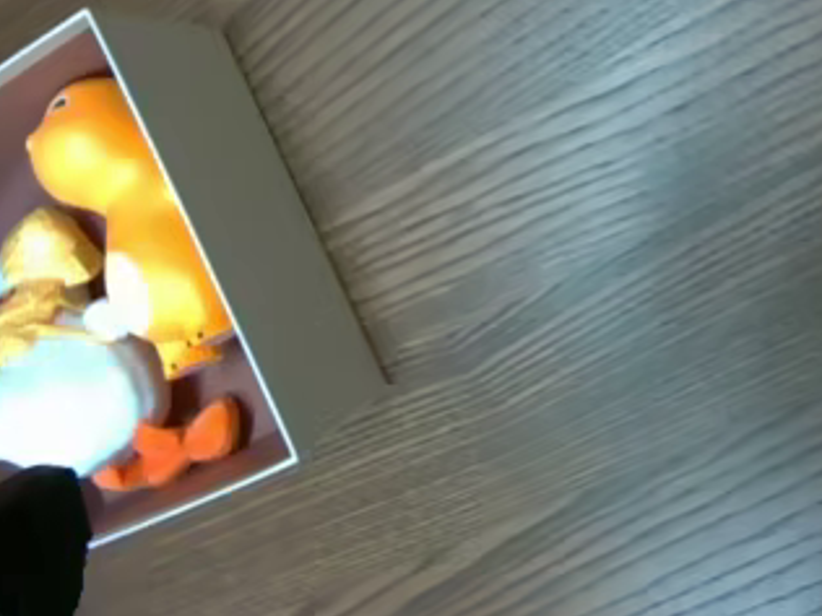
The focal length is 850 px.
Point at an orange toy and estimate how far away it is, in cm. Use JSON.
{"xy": [92, 154], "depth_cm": 36.1}
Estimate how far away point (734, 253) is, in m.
0.35
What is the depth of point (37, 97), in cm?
37.9
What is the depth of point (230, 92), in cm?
38.5
